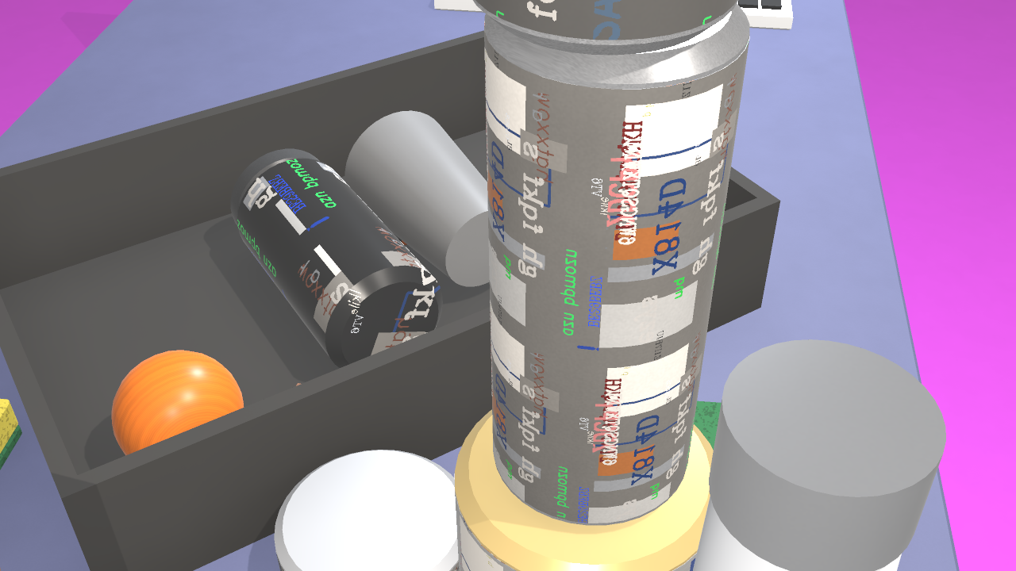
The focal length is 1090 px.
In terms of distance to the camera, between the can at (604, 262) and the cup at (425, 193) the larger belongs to the cup.
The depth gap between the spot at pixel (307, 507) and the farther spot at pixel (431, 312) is 3.9 inches.
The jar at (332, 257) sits 22.1 inches from the camera.
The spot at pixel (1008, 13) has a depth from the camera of 107.1 inches.
